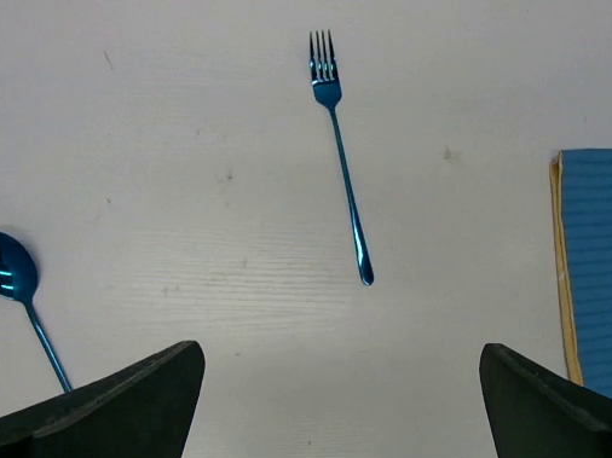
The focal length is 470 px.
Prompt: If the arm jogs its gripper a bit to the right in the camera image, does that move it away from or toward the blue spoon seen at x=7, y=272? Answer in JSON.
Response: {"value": "away from"}

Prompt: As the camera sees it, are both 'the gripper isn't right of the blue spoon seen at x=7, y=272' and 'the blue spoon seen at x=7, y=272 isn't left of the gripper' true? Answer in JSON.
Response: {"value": "no"}

